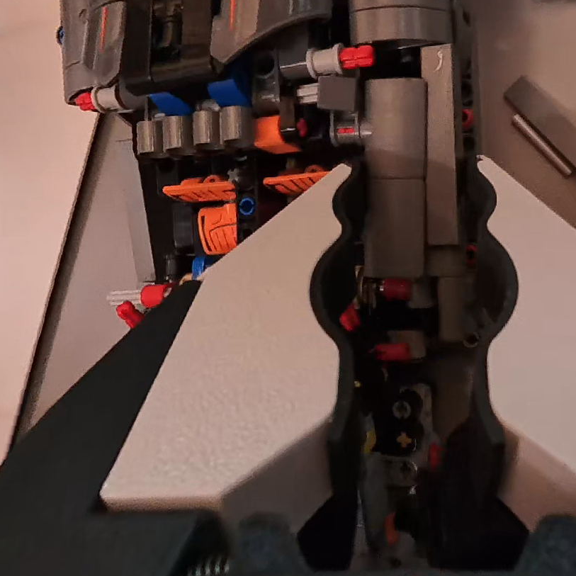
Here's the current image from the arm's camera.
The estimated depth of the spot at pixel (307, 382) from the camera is 7.9 cm.
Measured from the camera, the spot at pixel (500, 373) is 7.4 cm away.
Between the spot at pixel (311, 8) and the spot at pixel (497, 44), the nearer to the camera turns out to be the spot at pixel (311, 8).
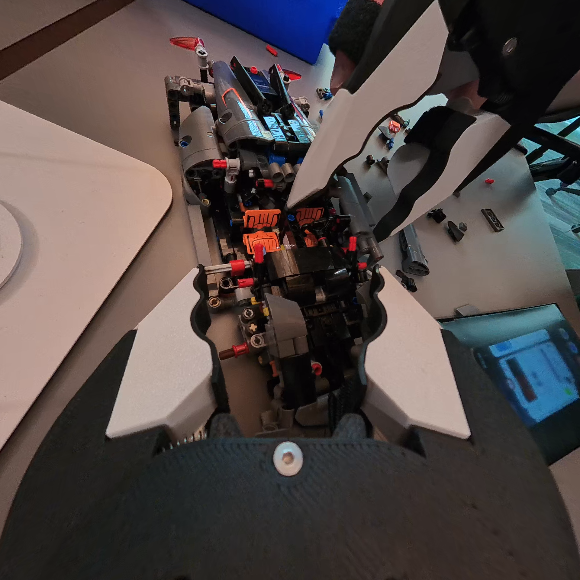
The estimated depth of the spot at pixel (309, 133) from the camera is 15.5 cm.
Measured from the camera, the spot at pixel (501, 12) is 9.6 cm away.
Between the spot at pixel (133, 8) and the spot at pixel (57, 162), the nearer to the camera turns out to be the spot at pixel (57, 162).
